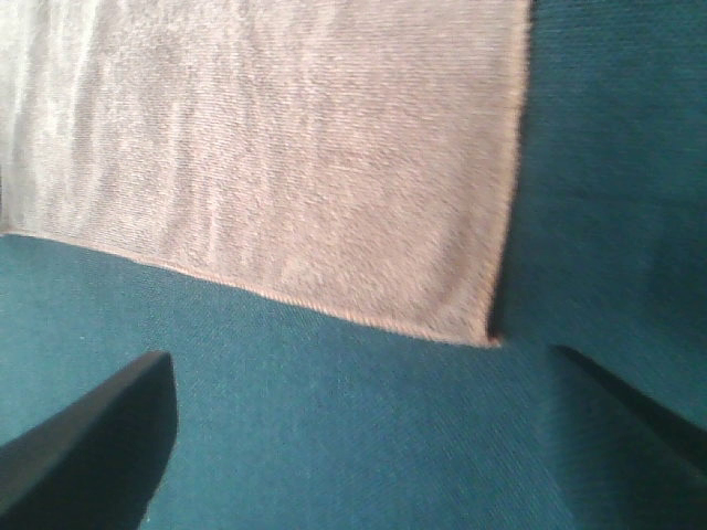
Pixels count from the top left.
Prompt: How much do I need to move up or down, in my own frame, to center the gripper on the towel at pixel (276, 144)? (in cm) A rough figure will do. Answer in a sentence.
Response: The gripper's vertical error to the towel at pixel (276, 144), expressed in its own frame, is 3 cm up.

Prompt: Is the towel at pixel (276, 144) leftwards compared to the claw?
Response: yes

Prompt: After going 23 cm forward, am I still short of the towel at pixel (276, 144)?
Response: no

